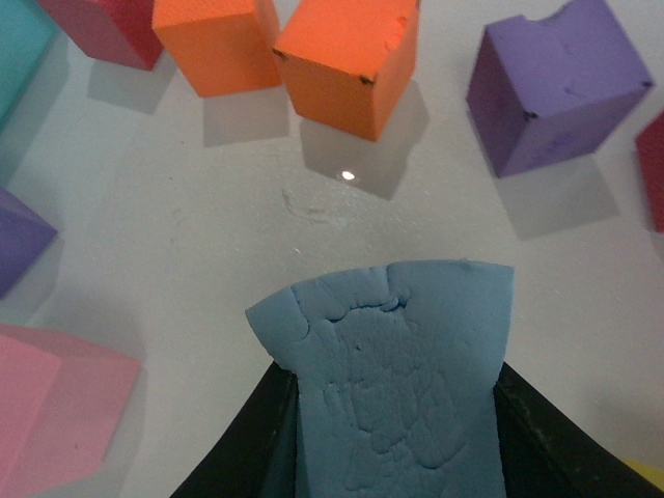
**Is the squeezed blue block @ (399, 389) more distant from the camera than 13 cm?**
no

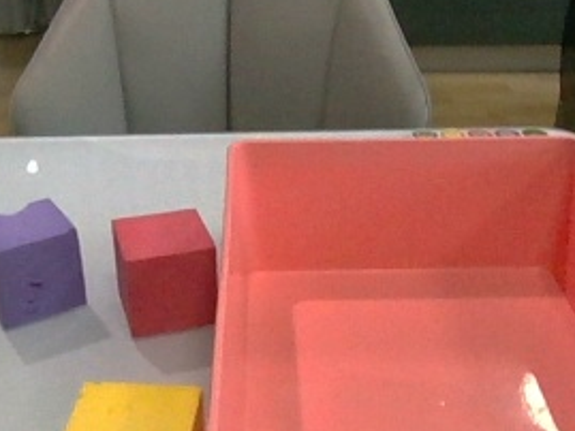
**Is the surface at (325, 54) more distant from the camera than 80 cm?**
yes

